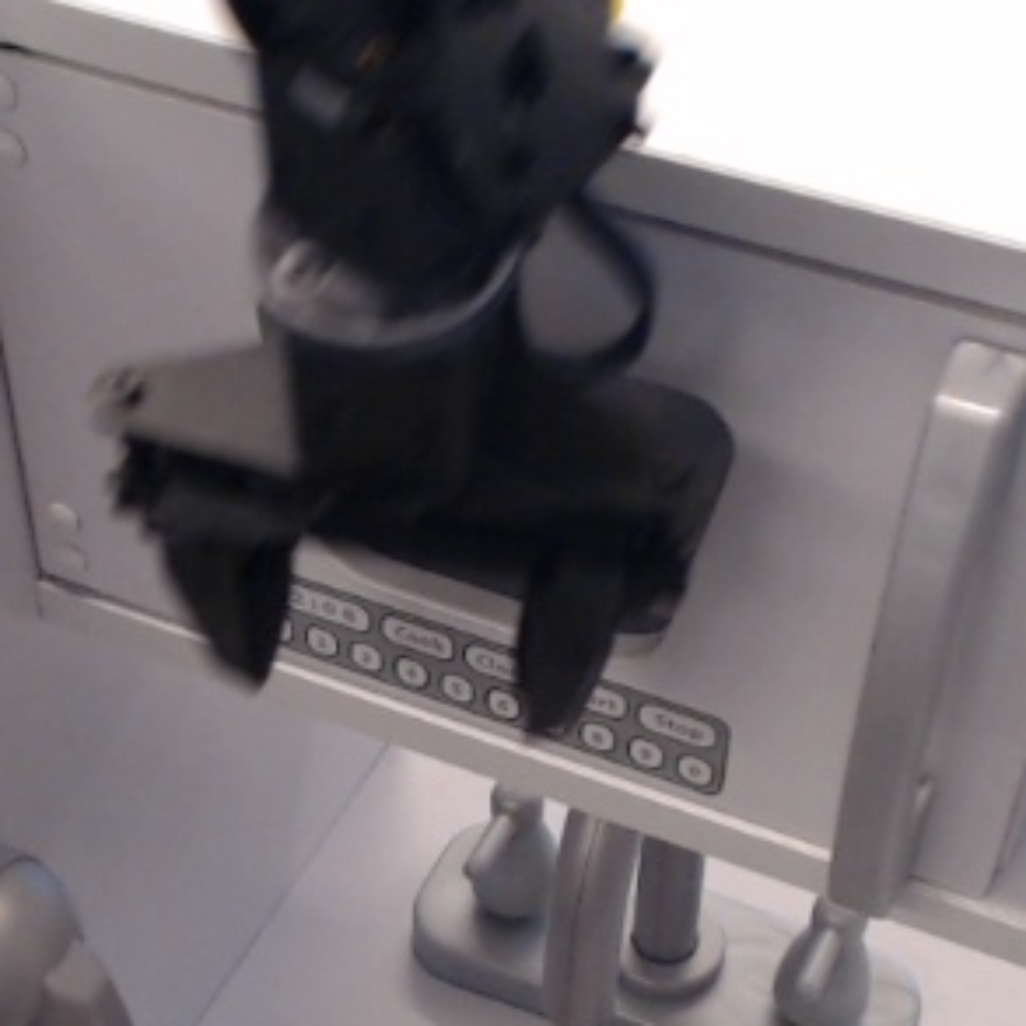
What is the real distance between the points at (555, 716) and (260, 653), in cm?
5.7
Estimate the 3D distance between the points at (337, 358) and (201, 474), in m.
0.049
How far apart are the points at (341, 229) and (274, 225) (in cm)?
1.6
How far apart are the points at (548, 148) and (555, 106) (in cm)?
0.7
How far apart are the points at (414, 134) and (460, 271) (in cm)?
3.3
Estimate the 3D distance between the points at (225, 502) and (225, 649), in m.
0.036
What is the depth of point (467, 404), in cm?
32.6
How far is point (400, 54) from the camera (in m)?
0.282
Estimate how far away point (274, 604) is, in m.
0.405
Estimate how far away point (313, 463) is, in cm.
34.3
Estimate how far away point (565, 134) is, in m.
0.289
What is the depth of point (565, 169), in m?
0.295
